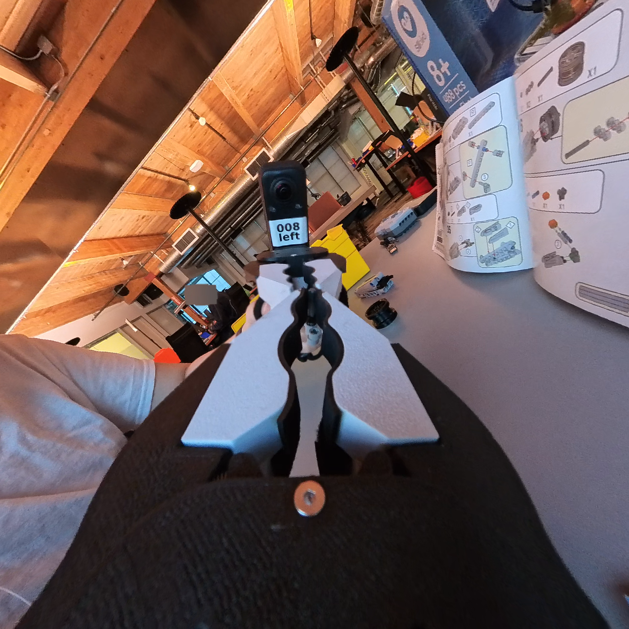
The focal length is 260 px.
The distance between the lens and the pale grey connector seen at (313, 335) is 17.7 centimetres.
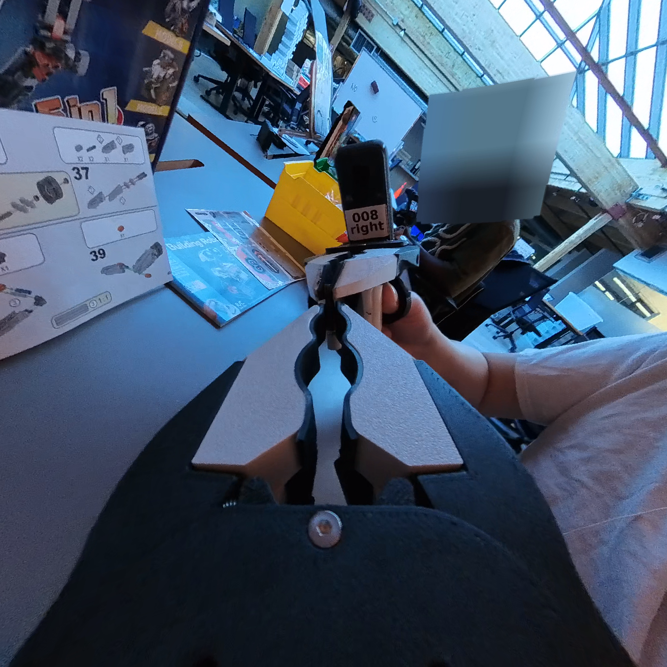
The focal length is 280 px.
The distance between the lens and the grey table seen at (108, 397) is 19.0 centimetres.
